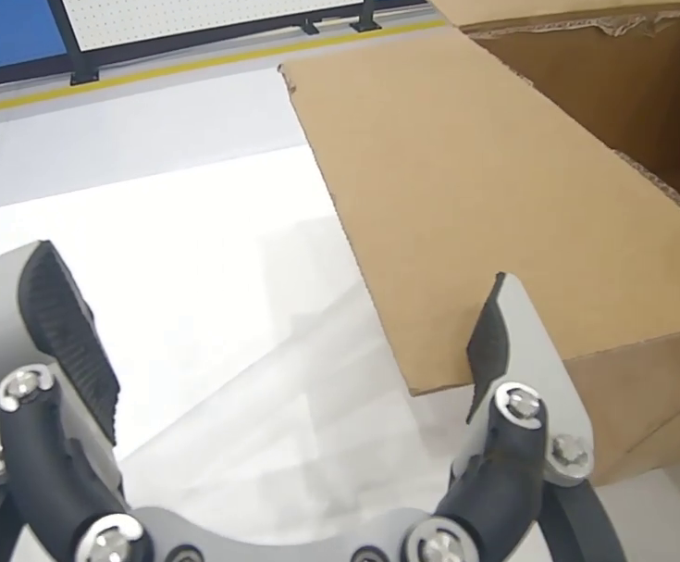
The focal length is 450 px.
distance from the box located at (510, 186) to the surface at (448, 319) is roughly 7 centimetres
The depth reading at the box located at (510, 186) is 18 centimetres.
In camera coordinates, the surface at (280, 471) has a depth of 26 centimetres.
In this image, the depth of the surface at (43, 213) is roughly 40 centimetres.
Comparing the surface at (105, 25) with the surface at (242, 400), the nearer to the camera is the surface at (242, 400).
